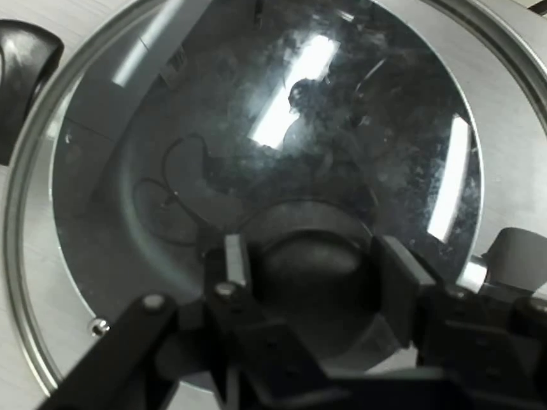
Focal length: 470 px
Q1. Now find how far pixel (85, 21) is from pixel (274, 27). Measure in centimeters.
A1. Approximately 21.2 centimeters

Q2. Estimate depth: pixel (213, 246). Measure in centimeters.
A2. Approximately 20.6 centimeters

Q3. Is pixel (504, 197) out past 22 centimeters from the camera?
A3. Yep

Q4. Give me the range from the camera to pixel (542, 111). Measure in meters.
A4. Approximately 0.212 meters

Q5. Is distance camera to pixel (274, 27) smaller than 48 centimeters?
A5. Yep

